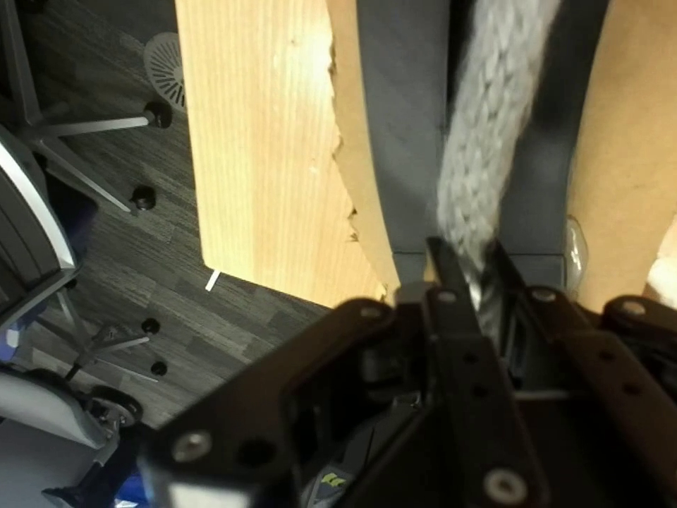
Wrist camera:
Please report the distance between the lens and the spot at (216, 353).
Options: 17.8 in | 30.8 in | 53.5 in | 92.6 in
92.6 in
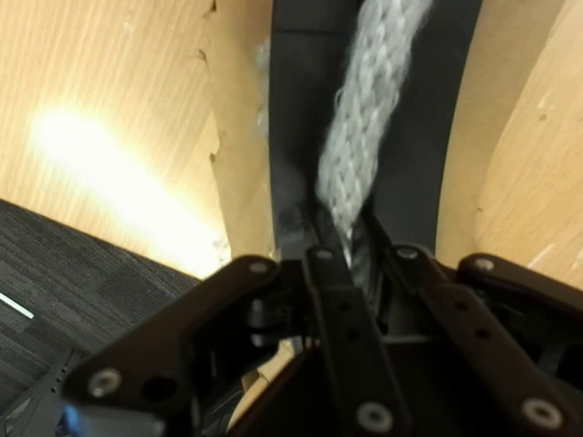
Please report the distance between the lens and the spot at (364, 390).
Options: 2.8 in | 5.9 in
2.8 in
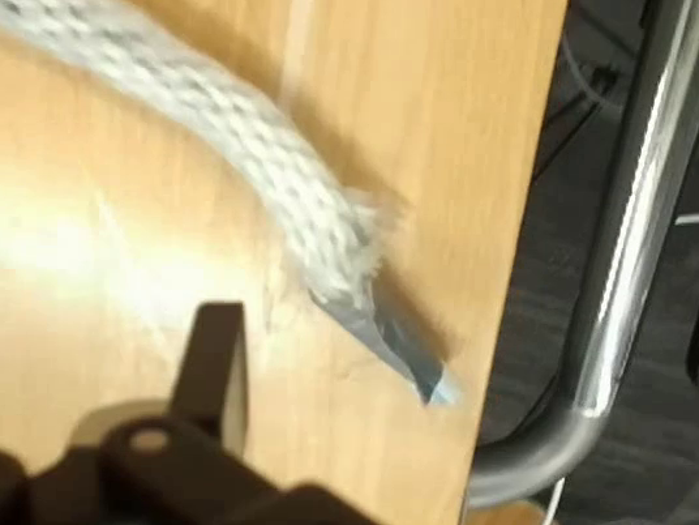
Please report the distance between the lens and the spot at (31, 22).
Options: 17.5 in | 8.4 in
8.4 in
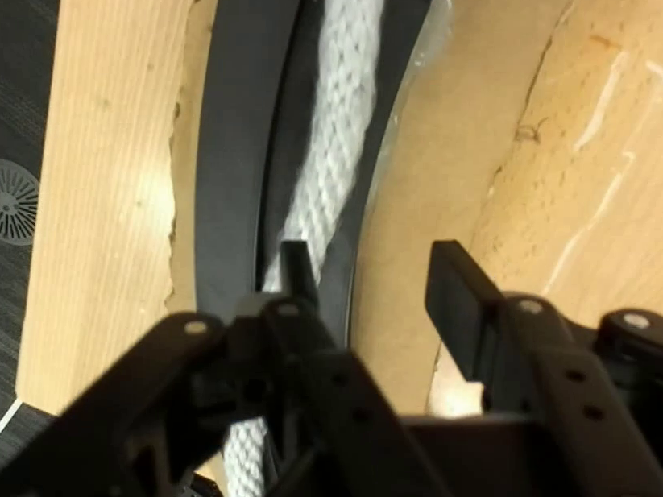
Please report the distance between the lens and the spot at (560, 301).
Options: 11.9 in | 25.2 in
11.9 in
